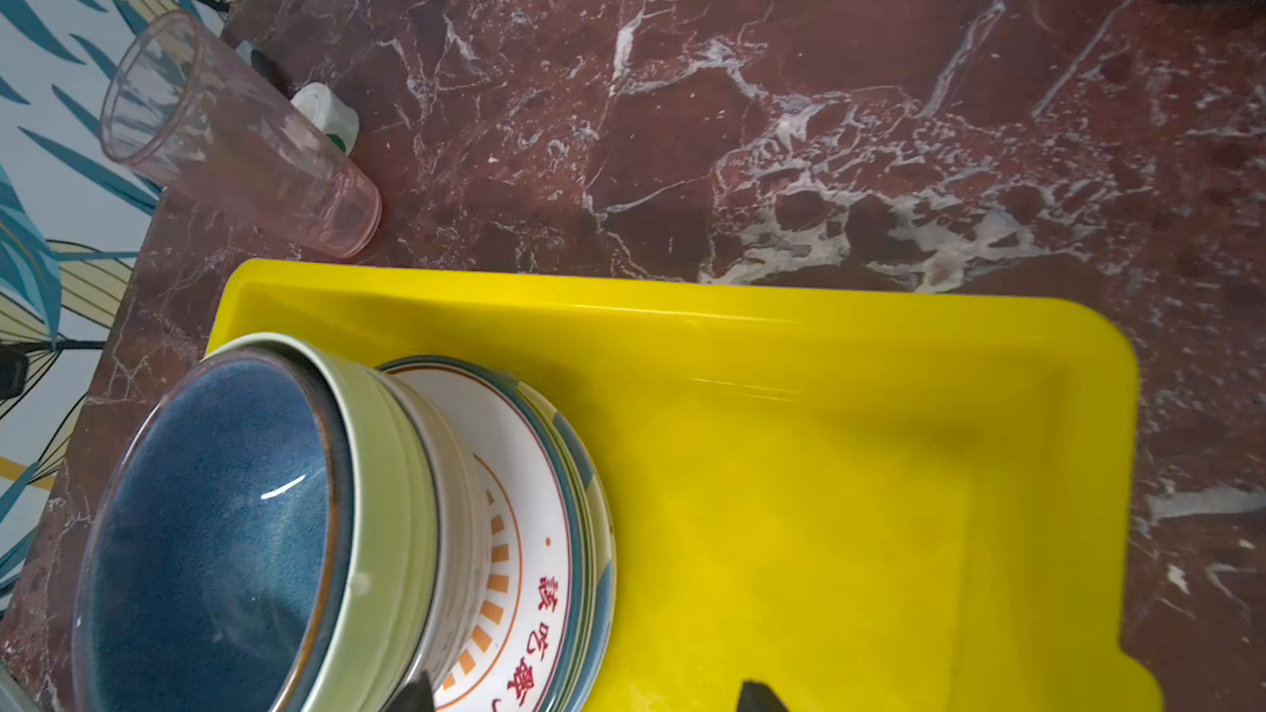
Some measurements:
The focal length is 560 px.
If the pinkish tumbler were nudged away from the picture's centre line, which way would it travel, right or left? Left.
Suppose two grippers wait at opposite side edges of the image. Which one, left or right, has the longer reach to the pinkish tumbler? Right.
